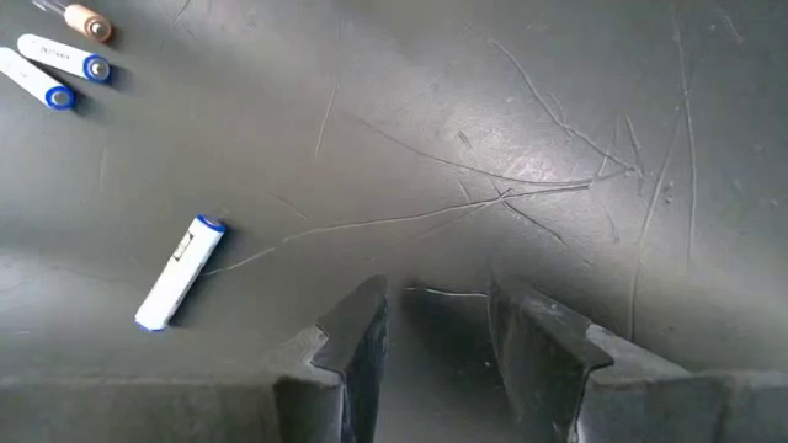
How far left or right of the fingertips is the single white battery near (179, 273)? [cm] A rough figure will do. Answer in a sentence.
For the fingers to line up with the single white battery near (179, 273), the hand should shift 8 cm to the left.
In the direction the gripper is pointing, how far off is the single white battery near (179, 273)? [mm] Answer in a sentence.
The along-axis distance from the fingertips to the single white battery near (179, 273) works out to 23 mm.
